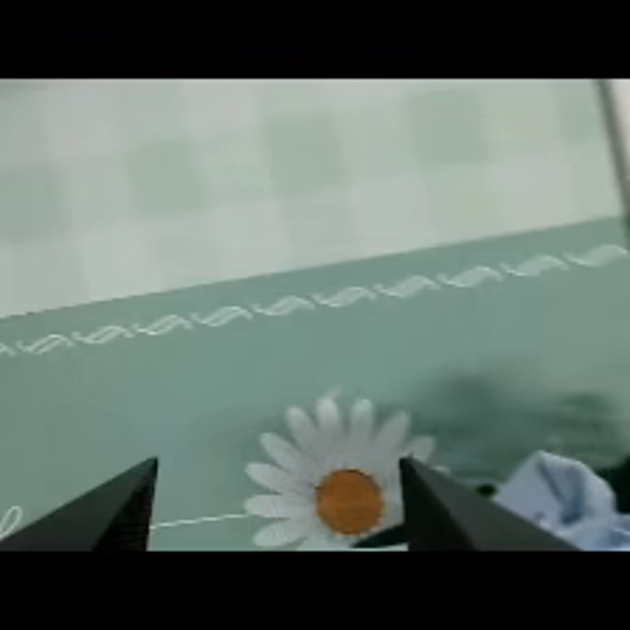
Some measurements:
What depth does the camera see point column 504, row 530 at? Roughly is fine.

14 cm

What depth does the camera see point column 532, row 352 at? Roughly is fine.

38 cm

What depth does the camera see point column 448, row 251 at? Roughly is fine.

37 cm

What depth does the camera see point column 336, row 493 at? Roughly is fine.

39 cm

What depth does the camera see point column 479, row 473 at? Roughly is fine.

39 cm

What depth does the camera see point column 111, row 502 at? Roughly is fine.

16 cm

